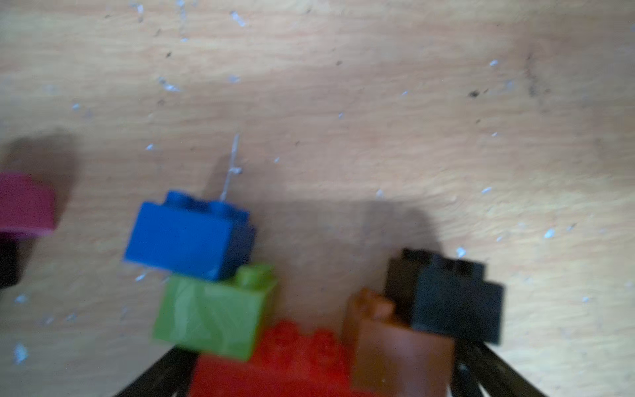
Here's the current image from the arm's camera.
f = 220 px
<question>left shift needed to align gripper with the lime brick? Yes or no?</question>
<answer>yes</answer>
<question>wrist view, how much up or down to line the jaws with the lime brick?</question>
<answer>Offset is 2.8 cm up.</answer>
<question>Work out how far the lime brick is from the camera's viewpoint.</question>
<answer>6.8 cm from the camera.</answer>
